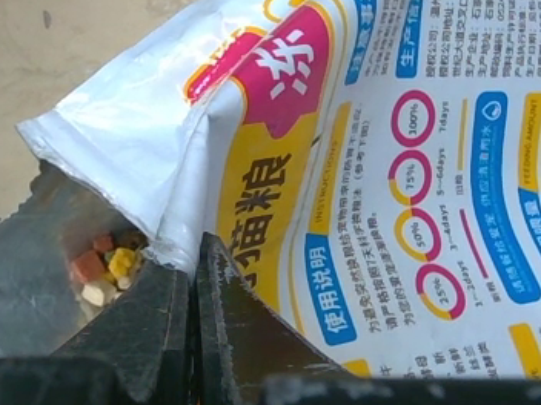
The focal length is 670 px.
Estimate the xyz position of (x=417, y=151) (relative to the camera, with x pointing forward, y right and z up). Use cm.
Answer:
(21.5, 4.5, 1.6)

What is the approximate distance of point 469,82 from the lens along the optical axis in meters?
0.224

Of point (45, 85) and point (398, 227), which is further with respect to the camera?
point (45, 85)

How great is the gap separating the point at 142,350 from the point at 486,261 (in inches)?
6.71

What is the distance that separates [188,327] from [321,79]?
0.098 m

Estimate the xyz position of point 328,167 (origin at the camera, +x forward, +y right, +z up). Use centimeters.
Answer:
(19.4, 1.6, 1.0)

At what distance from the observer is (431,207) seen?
219 millimetres

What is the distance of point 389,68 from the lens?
7.97 inches

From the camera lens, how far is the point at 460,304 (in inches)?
8.71

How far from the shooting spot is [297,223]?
191mm

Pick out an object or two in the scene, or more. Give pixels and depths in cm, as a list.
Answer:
- bag [458,129]: 22.4 cm

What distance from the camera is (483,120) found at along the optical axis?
229 millimetres

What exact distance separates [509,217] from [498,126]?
3.1 cm

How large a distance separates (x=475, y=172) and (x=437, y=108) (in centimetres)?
2.8

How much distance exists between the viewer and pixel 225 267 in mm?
120

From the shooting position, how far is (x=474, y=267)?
8.91 inches

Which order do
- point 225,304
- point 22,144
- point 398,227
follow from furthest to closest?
point 22,144
point 398,227
point 225,304

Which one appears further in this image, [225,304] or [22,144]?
[22,144]
